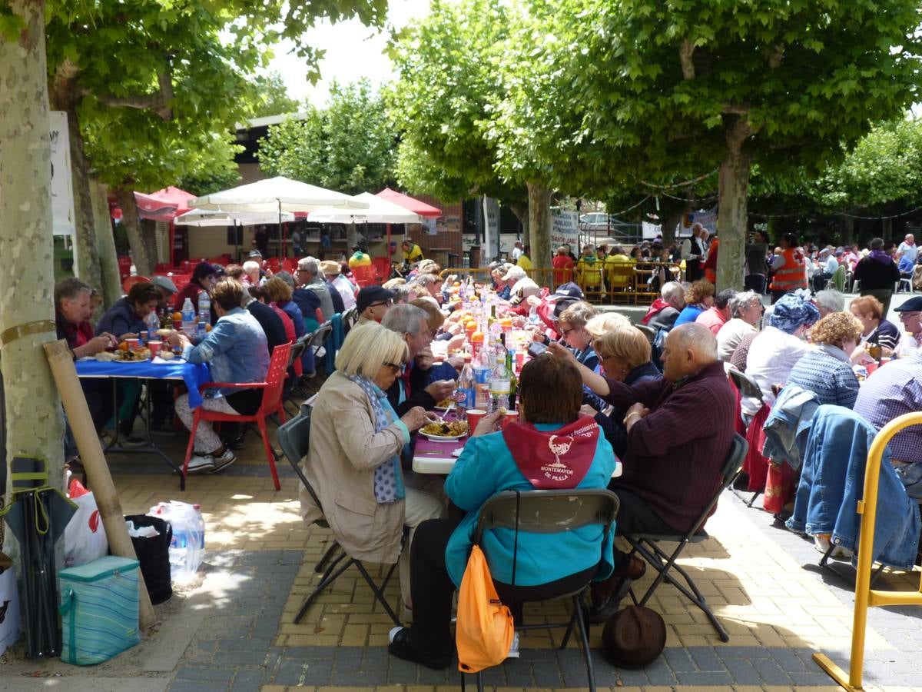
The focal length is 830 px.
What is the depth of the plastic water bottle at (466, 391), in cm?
483.2
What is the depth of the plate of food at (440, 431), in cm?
409.0
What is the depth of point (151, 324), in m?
7.111
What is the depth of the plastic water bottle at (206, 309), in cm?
844.1
